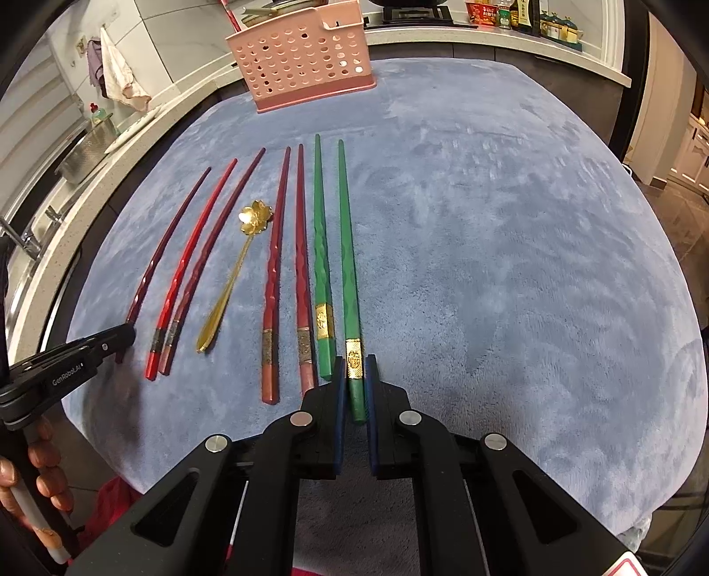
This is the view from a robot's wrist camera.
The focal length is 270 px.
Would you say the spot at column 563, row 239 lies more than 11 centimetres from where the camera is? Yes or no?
Yes.
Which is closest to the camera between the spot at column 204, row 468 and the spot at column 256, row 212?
The spot at column 204, row 468.
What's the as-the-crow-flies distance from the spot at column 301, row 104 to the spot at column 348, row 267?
Around 30.7 centimetres.
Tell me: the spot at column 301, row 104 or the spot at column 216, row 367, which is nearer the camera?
The spot at column 216, row 367.
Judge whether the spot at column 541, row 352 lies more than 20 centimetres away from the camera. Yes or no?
No.
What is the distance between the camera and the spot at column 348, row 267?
Around 15.6 centimetres.
